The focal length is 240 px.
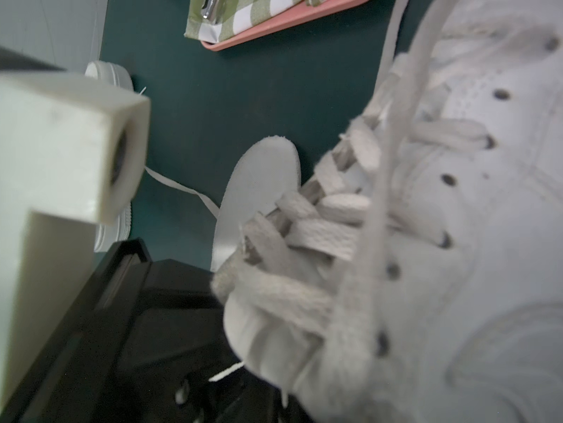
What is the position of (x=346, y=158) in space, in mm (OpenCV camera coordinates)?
(27, -20, 97)

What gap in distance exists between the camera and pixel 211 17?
0.803 feet

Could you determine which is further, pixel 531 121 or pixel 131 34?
pixel 131 34

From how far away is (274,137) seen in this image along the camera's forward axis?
0.200 meters

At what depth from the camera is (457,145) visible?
7.1cm

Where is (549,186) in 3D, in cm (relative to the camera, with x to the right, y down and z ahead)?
(6.9, -0.6, 6.2)

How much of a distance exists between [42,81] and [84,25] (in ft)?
2.179

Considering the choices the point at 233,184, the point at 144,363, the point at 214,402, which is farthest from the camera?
the point at 233,184

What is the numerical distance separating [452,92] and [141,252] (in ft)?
0.473

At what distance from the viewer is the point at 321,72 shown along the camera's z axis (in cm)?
18.9

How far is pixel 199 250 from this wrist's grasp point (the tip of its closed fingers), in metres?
0.187

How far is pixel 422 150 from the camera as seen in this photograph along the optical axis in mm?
74

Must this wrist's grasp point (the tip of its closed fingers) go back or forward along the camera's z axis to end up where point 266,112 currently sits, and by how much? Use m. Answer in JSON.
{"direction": "forward", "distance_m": 0.122}

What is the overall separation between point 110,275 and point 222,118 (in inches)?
7.66

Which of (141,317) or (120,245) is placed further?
(120,245)

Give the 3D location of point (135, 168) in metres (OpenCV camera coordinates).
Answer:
(-0.044, -0.012, 0.071)

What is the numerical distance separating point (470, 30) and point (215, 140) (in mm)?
223

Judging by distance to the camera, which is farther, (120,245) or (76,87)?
(120,245)

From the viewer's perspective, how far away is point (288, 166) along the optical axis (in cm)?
18.4

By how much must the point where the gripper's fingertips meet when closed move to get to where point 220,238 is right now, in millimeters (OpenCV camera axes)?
(-55, -26, 123)

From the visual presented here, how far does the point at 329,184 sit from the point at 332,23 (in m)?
0.160

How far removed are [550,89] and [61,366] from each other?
6.15 inches

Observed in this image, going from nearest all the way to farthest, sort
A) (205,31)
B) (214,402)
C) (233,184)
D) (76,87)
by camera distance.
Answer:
1. (76,87)
2. (214,402)
3. (233,184)
4. (205,31)

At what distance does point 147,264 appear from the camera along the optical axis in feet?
0.327

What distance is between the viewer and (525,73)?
70 mm

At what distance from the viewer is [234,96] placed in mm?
244

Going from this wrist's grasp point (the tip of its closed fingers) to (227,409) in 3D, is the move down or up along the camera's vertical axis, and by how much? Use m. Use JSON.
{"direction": "down", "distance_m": 0.033}
